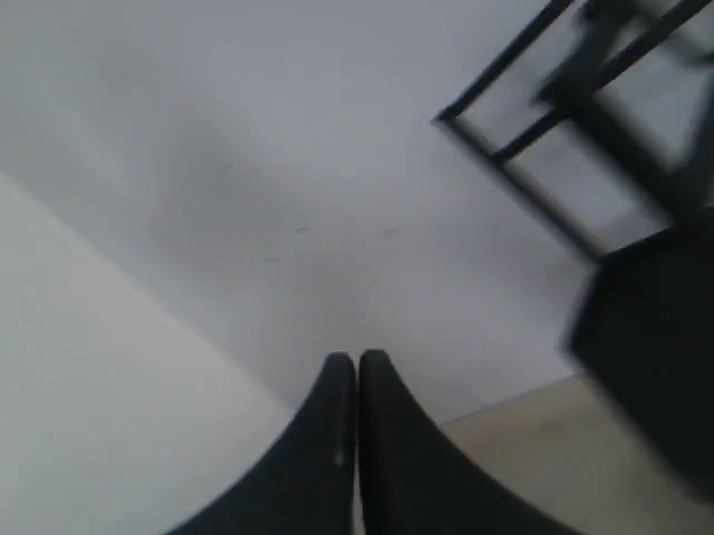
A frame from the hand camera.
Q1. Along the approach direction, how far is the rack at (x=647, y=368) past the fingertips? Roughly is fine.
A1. 9 in

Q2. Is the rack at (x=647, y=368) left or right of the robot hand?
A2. Right

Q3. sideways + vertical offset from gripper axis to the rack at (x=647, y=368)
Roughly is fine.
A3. Right: 8 in / down: 6 in

